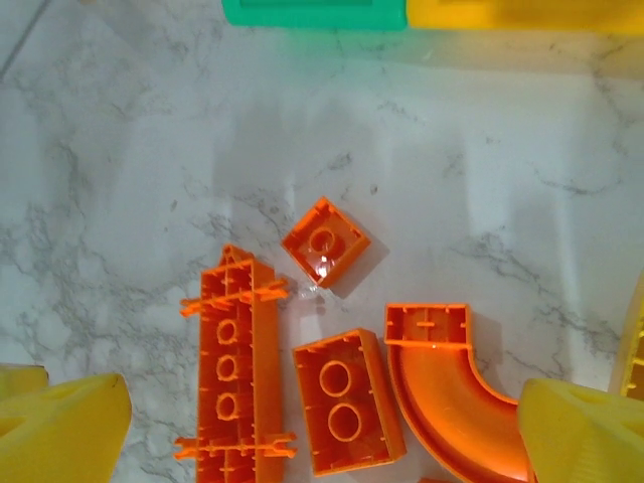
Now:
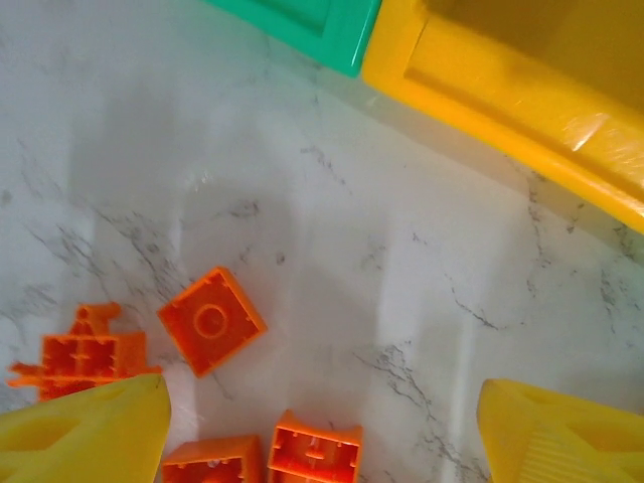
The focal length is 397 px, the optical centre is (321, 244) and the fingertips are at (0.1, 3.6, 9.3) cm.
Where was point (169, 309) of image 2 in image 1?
[289, 238]
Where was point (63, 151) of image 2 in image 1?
[208, 164]
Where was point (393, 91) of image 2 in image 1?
[436, 21]
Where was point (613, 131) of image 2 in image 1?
out of view
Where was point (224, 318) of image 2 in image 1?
[333, 236]
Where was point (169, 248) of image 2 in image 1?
[286, 206]
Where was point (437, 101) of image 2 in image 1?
[470, 10]
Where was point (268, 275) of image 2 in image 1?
[366, 205]
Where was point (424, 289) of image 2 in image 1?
[507, 179]
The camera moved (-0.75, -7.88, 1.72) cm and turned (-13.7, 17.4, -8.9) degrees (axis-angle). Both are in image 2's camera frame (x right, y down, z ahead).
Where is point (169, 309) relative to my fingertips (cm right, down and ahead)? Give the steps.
Match in image 1: (289, 238)
Lens distortion: small
With the camera's turn undone = (289, 238) rotated by (13.7, -17.4, 8.9) degrees = (166, 121)
Parallax in y = 121 - 309 = -188 px
Pixels from centre = 121 - 244 = -123 px
Depth = (focal length * move down - pixels from centre * move ahead) / parallax = (397 * (-7.88) - (-123) * 1.72) / (-188) = (-3128.36 - (-211.56)) / (-188) = -2916.8 / (-188) = 15.5 cm
Right of the camera = (x - centre x) * depth / focal length = (169 - 321) * 15.5 / 397 = -5.9 cm
Down from the camera = (y - centre y) * depth / focal length = (309 - 244) * 15.5 / 397 = 2.5 cm
Offset = (right, down, depth) - fingertips = (-5.9, 2.5, 15.5) - (0.1, 3.6, 9.3) = (-6.0, -1.1, 6.2) cm
Would closing now pinch that exact spot? no
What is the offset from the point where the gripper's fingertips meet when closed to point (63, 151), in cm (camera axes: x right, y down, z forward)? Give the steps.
Match in image 1: (208, 164)
Lens distortion: small
With the camera's turn undone = (208, 164) rotated by (13.7, -17.4, 8.9) degrees = (68, 3)
Parallax in y = 3 - 151 = -148 px
Pixels from centre = 3 - 244 = -241 px
Depth = (focal length * move down - pixels from centre * move ahead) / parallax = (397 * (-7.88) - (-241) * 1.72) / (-148) = (-3128.36 - (-414.52)) / (-148) = -2713.84 / (-148) = 18.3 cm
Right of the camera: about -12.0 cm
Down from the camera: about -4.4 cm
Offset = (right, down, depth) - fingertips = (-12.0, -4.4, 18.3) - (0.1, 3.6, 9.3) = (-12.1, -8.0, 9.0) cm
Would closing now pinch that exact spot? no
